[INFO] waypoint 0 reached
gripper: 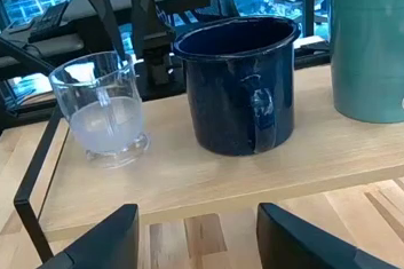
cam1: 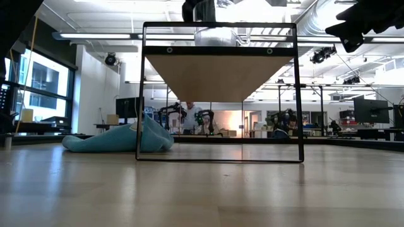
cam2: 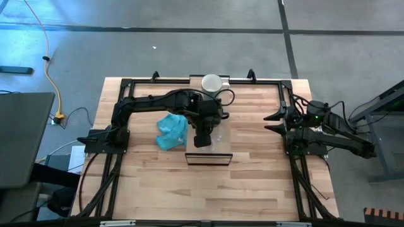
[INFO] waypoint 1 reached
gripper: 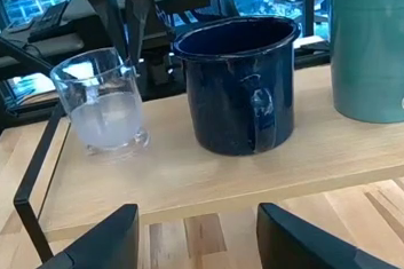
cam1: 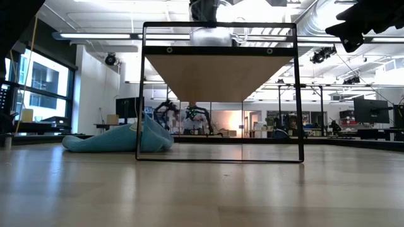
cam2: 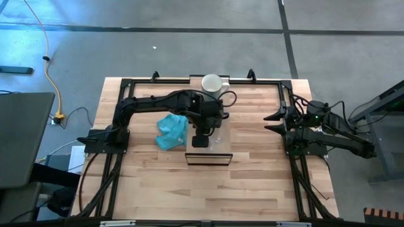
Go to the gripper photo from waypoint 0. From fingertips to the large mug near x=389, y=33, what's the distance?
243 millimeters
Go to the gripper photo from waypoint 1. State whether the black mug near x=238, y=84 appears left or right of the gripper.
Right
